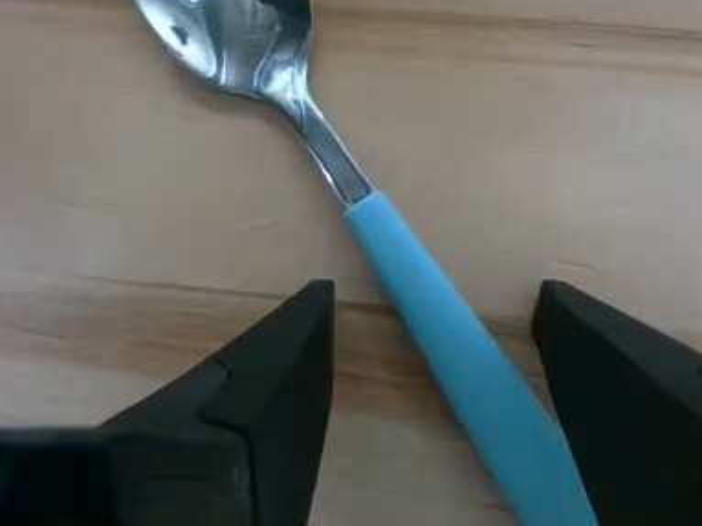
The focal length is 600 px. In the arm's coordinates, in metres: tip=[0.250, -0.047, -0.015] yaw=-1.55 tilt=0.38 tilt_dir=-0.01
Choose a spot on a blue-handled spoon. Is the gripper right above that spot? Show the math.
Blue-handled spoon: pixel (327, 158)
Where the gripper would land: (441, 304)
Offset right in the picture ≈ -0.020 m
Offset up in the picture ≈ 0.026 m
Picture right, in the arm's axes = (cos(yaw), sin(yaw)) = (cos(-1.55), sin(-1.55)) = (0.021, -1.000)
Picture up, in the arm's axes = (-sin(yaw), cos(yaw)) = (1.000, 0.021)
Move = offset right × picture right + offset up × picture up = -0.020 × (0.021, -1.000) + 0.026 × (1.000, 0.021) = (0.026, 0.021) m
New position = tip + move = (0.250, -0.047) + (0.026, 0.021) = (0.276, -0.026) m
Length of the move = √(0.026² + 0.021²) = 0.033 m
Lined up (within 0.02 m)? 0.033 ≥ 0.02, so no
